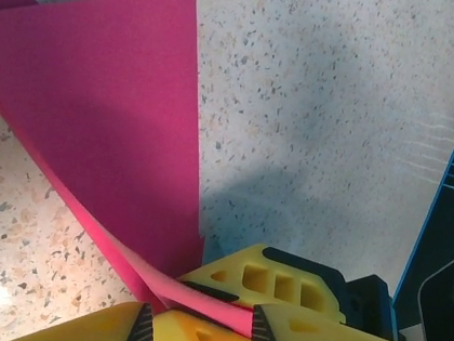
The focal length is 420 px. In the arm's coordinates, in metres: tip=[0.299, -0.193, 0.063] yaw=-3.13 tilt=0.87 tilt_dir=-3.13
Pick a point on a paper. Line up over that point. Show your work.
Paper: at (90, 79)
Going straight down, the gripper lands at: (62, 229)
Offset right in the picture: about 0.013 m
Offset up in the picture: about 0.043 m
Picture right, in the arm's axes = (cos(yaw), sin(yaw)) = (cos(-3.13), sin(-3.13)) = (-1.000, -0.012)
Picture up, in the arm's axes = (-sin(yaw), cos(yaw)) = (0.012, -1.000)
Move = offset right * picture right + offset up * picture up = 0.013 * (-1.000, -0.012) + 0.043 * (0.012, -1.000) = (-0.012, -0.043) m
New position = tip + move = (0.299, -0.193) + (-0.012, -0.043) = (0.287, -0.236) m
Length of the move = sqrt((-0.012)^2 + (-0.043)^2) = 0.045 m
Already lined up (within 0.02 m)? 0.045 >= 0.02, so no
